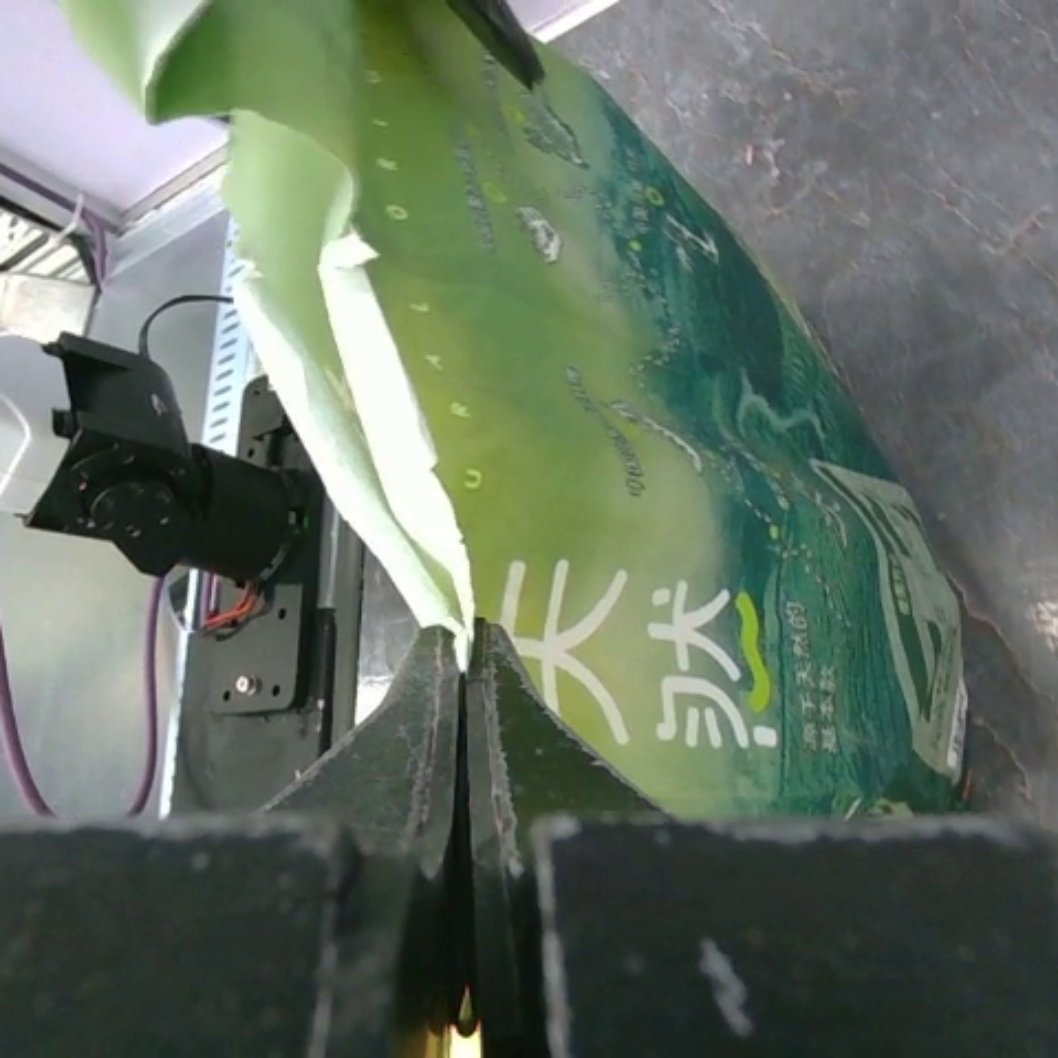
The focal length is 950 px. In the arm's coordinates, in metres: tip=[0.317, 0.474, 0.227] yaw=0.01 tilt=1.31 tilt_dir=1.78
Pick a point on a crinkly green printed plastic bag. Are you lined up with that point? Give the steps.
Crinkly green printed plastic bag: at (613, 486)
Going straight down, the gripper lands at: (853, 765)
Offset right in the image ≈ 0.015 m (as if seen from straight overhead; perspective puts the point's pixel left of the landing spot)
Offset up in the image ≈ 0.032 m
Image right, in the arm's axes = (cos(yaw), sin(yaw)) = (cos(0.01), sin(0.01)) = (1.000, 0.010)
Image up, in the arm's axes = (-sin(yaw), cos(yaw)) = (-0.010, 1.000)
Move = offset right * image right + offset up * image up = 0.015 * (1.000, 0.010) + 0.032 * (-0.010, 1.000) = (0.015, 0.032) m
New position = tip + move = (0.317, 0.474) + (0.015, 0.032) = (0.332, 0.506) m
Length of the move = sqrt(0.015^2 + 0.032^2) = 0.035 m
Lined up (within 0.02 m)? 0.035 >= 0.02, so no
